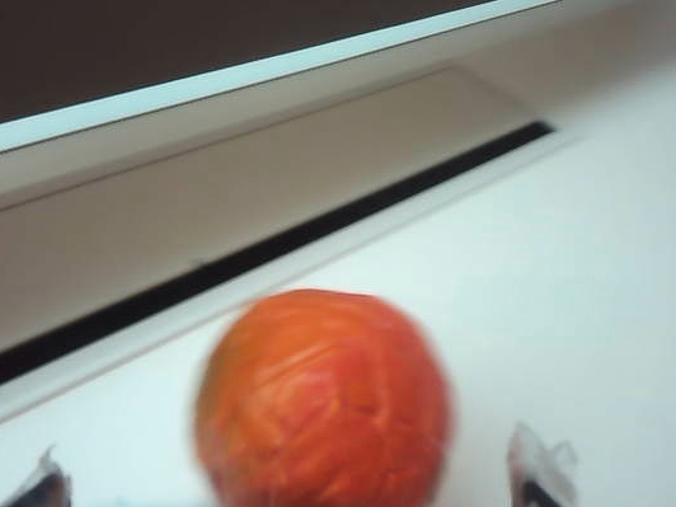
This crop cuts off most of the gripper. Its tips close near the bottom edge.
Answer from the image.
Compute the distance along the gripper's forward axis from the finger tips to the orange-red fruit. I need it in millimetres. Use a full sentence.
Projected onto the approach axis, the distance from the fingertips to the orange-red fruit comes to 24 mm.
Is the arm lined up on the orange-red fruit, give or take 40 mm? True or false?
True
